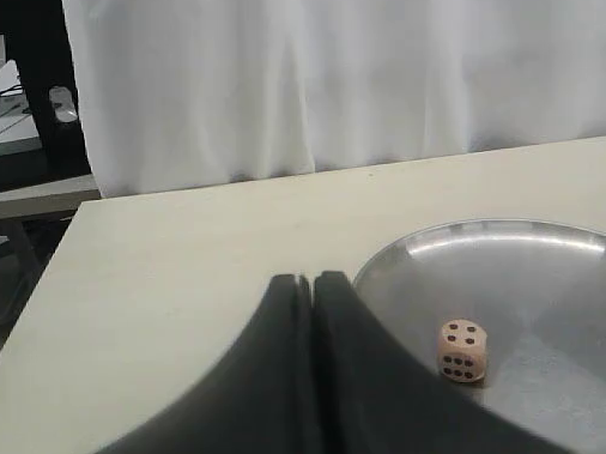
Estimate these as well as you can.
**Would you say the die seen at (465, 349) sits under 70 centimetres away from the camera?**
Yes

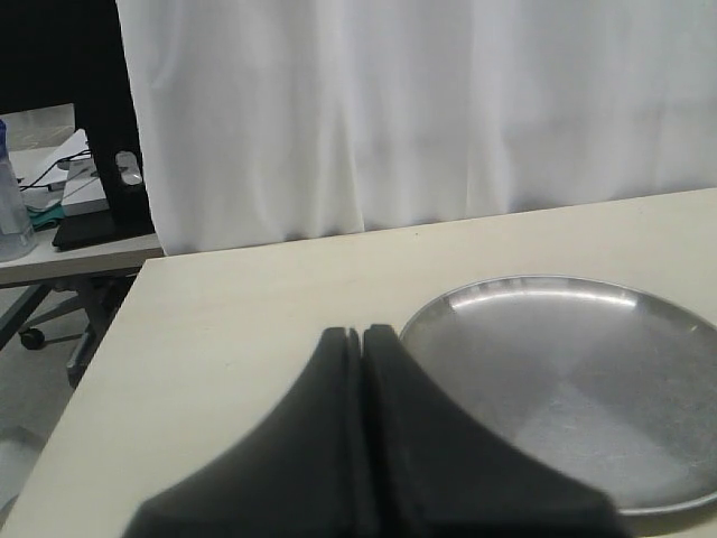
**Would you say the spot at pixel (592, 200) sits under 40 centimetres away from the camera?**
No

